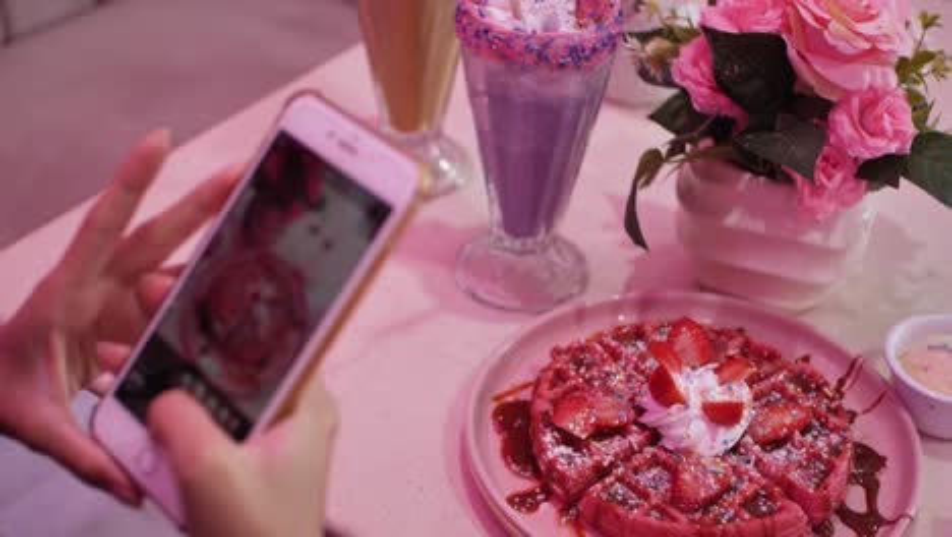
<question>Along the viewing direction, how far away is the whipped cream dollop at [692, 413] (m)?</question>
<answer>0.743</answer>
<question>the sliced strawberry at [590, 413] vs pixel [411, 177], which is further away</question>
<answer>sliced strawberry at [590, 413]</answer>
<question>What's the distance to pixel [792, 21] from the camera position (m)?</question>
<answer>0.771</answer>
